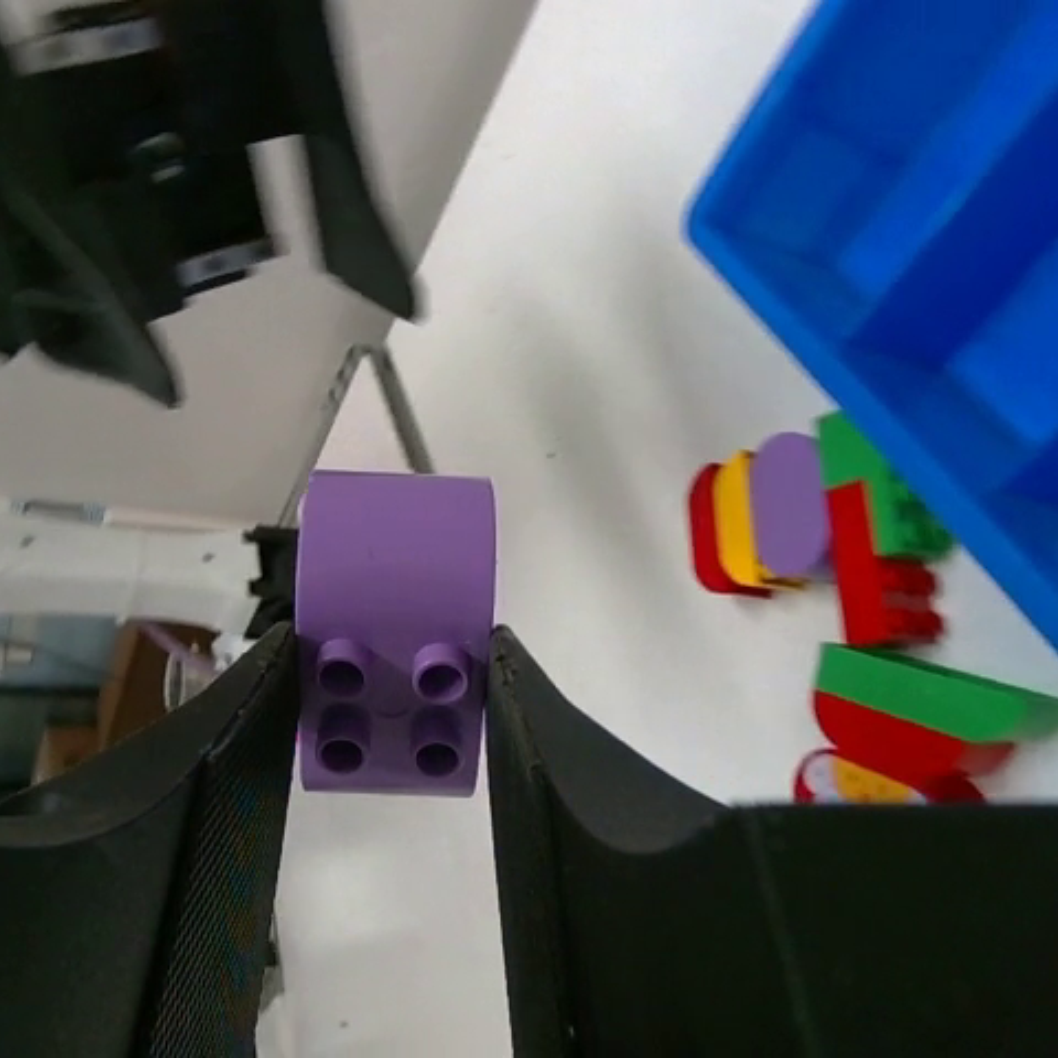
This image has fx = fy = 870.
Prompt: What is the true 3D distance from the green brick near (968, 706) to the purple lego near (395, 583), in cm? Use a full sentence.
Response: The direct distance between the green brick near (968, 706) and the purple lego near (395, 583) works out to 24.7 cm.

Prompt: What's the grasp width for the purple lego near (395, 583), in cm? Use a full sentence.
Response: The width of the purple lego near (395, 583) is 3.0 cm.

Prompt: From the camera, how far is the green brick near (968, 706), in cm? Use a full sentence.
Response: In this image, the depth of the green brick near (968, 706) is roughly 28.9 cm.

Prompt: Does a 4 cm opening suffice to grasp the green brick near (968, 706) across its width?
Response: yes

Prompt: What is the maximum extent of the purple lego near (395, 583), in cm? Use a full sentence.
Response: Based on the photo, the length of the purple lego near (395, 583) is estimated at 5.6 cm.

Prompt: What is the distance between the camera and the purple lego near (395, 583), in cm? Use a full sentence.
Response: From the lens, the purple lego near (395, 583) is about 13.6 cm away.

